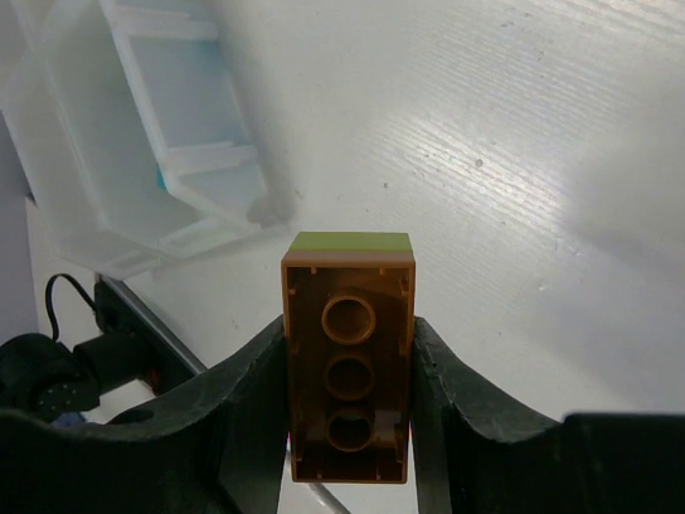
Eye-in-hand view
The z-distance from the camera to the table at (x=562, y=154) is 8.8 inches.
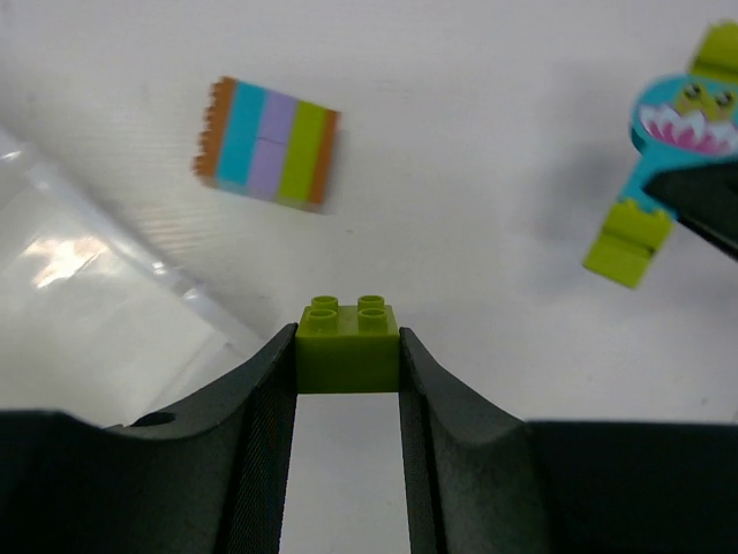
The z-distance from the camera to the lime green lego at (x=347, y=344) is 5.3 inches.
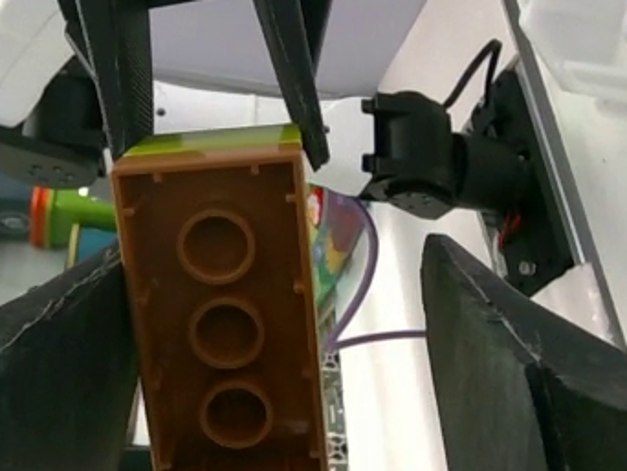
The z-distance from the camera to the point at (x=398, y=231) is 33.6 inches.
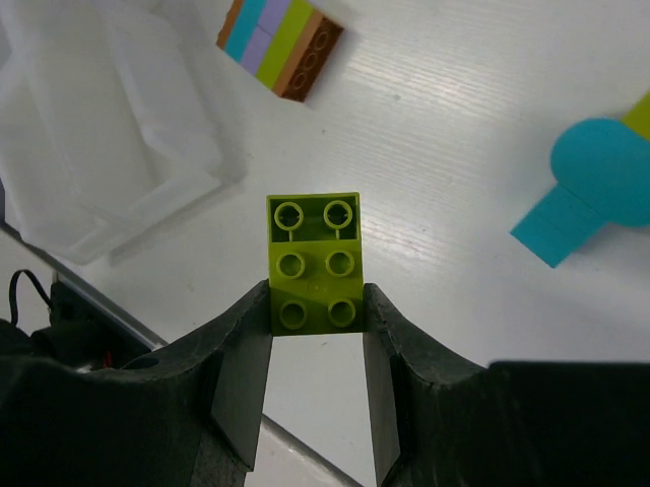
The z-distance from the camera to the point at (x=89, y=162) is 14.4 inches.
